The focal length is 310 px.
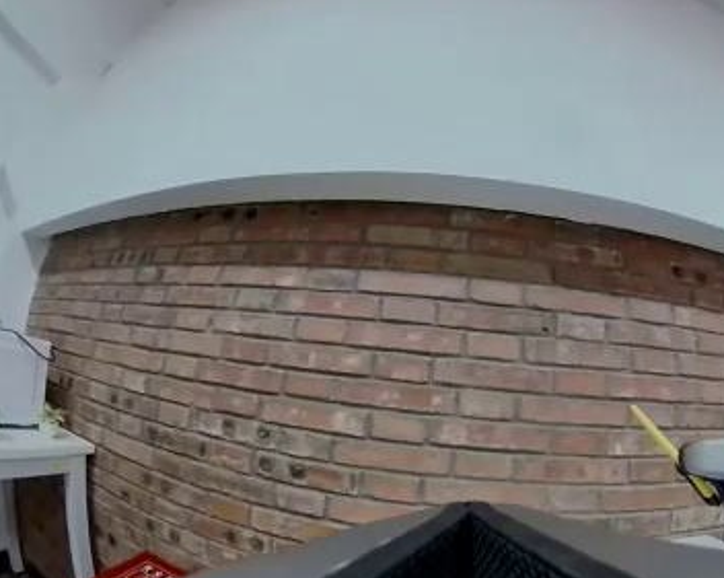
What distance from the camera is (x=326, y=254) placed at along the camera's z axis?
2.424 feet

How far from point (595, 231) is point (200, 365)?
97.8cm

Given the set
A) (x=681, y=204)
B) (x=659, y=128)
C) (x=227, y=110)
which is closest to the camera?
(x=681, y=204)

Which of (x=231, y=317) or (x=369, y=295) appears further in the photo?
(x=231, y=317)

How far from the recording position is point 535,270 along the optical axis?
1.928 ft

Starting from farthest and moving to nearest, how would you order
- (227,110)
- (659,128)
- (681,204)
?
(227,110)
(659,128)
(681,204)

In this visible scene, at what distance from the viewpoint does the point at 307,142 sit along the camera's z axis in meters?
0.688

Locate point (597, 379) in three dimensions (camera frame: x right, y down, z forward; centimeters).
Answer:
(45.4, 17.0, 47.0)

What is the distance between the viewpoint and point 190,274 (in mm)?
845

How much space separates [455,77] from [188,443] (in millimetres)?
1053

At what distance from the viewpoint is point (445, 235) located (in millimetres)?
673

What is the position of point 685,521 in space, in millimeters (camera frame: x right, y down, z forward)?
(633, 471, 289)

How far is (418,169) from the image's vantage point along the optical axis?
583 mm

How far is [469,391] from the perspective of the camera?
53.9cm

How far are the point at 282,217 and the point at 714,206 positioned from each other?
3.326 feet

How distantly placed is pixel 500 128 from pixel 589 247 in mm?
326

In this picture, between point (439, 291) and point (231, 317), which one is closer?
point (439, 291)

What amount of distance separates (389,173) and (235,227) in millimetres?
461

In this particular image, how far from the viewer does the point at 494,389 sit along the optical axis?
527 mm

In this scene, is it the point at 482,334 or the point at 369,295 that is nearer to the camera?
the point at 482,334

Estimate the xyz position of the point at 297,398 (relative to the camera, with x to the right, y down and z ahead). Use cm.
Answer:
(-14.1, 22.1, 63.8)

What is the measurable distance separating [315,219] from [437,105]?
378mm

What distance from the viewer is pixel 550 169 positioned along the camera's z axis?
51.3cm
